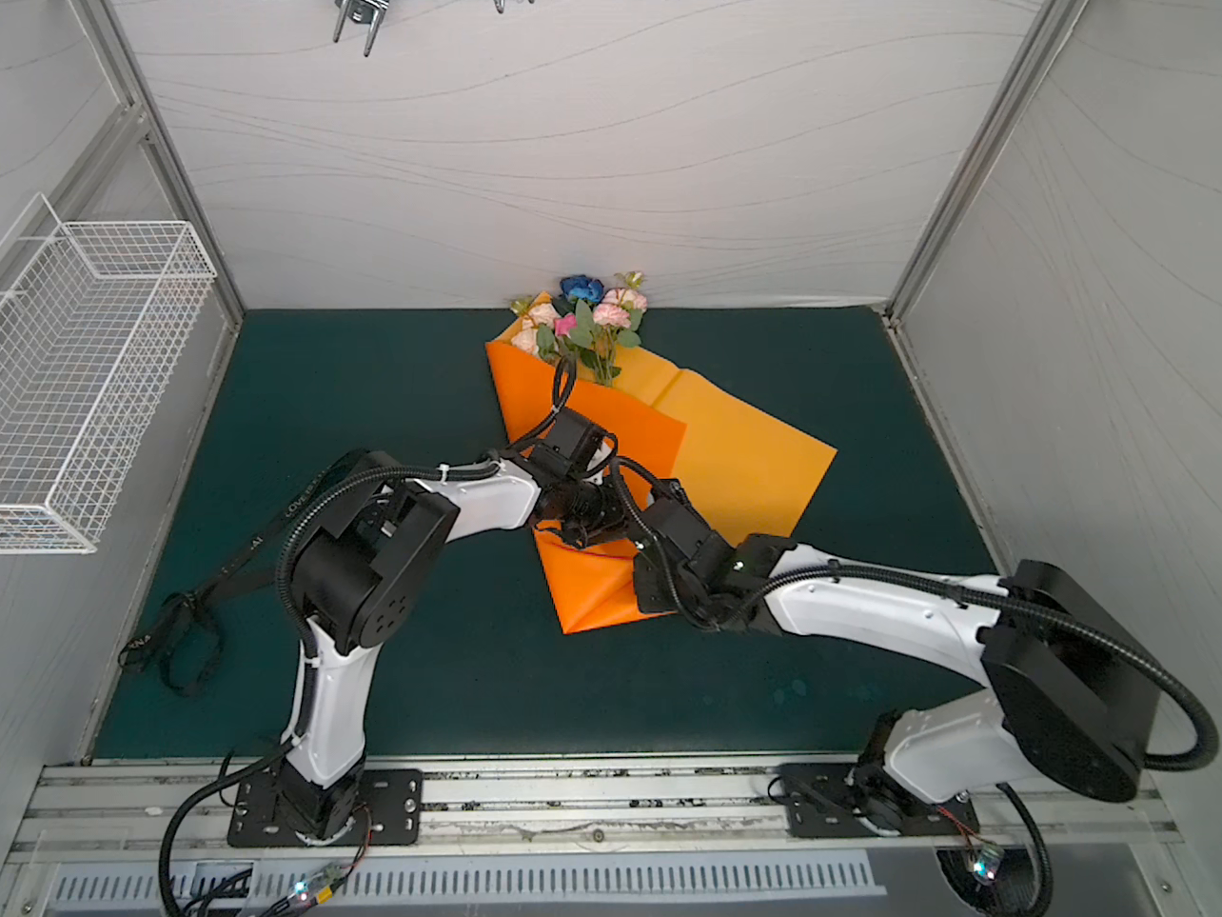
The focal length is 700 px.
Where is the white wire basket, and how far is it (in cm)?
(21, 423), 69.6 cm
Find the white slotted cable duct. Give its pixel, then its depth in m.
(414, 878), 0.713 m
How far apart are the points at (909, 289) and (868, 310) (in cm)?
7.6
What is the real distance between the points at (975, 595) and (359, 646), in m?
0.445
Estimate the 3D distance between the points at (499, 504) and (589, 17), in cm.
61.9
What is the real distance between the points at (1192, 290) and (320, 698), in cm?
93.9
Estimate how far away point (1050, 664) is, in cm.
44.2
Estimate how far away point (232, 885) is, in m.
0.732
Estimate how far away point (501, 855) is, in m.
0.731
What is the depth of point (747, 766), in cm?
79.0
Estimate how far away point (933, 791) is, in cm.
61.8
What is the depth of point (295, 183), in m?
1.058
